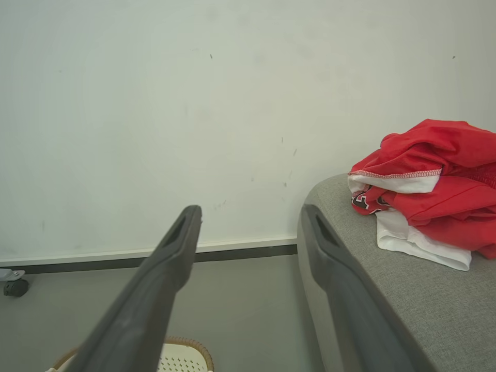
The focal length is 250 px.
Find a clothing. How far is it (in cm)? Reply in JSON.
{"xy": [453, 173], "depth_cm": 28.7}
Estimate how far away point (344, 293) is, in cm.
6.9
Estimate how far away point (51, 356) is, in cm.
57.6
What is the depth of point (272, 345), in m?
0.564
